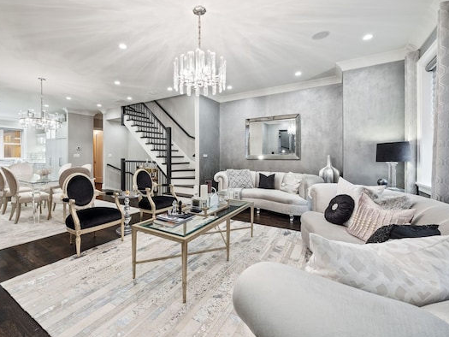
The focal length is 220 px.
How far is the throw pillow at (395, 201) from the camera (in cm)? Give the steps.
Edges: (374, 201), (412, 201)
Actual size ≈ 35.2 cm
Size in pixels = 412 - 374 = 38 px
Depth = focal length * actual size / size in pixels = 220 * 35.2 / 38 = 203.8 cm
